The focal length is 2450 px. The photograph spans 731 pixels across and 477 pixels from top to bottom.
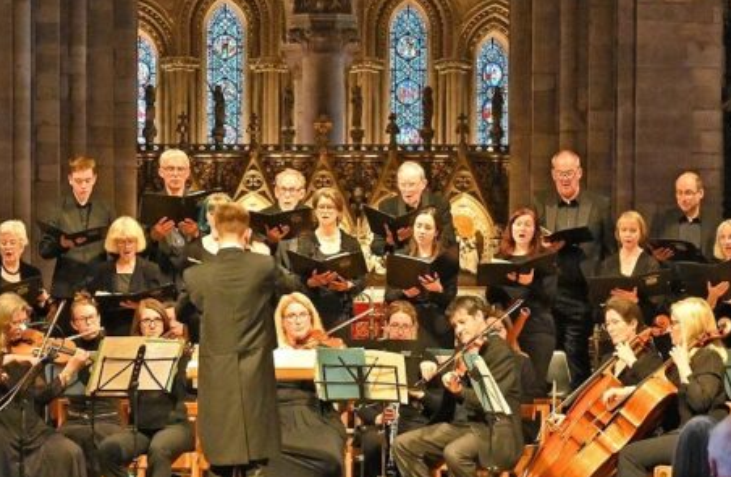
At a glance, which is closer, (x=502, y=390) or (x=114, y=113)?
(x=502, y=390)

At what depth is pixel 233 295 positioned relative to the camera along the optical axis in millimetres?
10891

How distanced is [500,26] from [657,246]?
3168cm

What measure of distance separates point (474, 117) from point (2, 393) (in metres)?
32.4

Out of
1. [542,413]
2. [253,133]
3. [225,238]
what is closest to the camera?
[225,238]

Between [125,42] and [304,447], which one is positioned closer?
[304,447]

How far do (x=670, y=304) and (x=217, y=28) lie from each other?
1295 inches

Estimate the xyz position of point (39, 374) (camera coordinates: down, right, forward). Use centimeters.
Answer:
(66, -158, 1188)

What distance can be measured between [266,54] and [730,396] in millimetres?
33251

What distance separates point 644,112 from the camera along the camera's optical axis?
80.8ft

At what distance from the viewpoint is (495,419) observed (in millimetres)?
12090

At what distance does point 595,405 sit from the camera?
11.4 meters

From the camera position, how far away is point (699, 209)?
1373cm

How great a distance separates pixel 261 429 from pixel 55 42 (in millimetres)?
14379

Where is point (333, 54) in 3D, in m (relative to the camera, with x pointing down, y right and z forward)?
(-2.75, -0.47, 36.50)

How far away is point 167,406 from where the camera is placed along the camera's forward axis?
1247 centimetres

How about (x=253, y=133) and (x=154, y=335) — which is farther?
(x=253, y=133)

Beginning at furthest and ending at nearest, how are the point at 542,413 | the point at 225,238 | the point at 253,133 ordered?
the point at 253,133 > the point at 542,413 > the point at 225,238

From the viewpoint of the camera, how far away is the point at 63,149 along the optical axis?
25074 mm

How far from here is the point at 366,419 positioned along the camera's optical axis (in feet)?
41.0

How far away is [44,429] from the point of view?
39.7 ft

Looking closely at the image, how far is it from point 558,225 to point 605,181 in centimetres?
1154

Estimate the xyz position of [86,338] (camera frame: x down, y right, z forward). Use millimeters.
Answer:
(505, -1405, 12322)
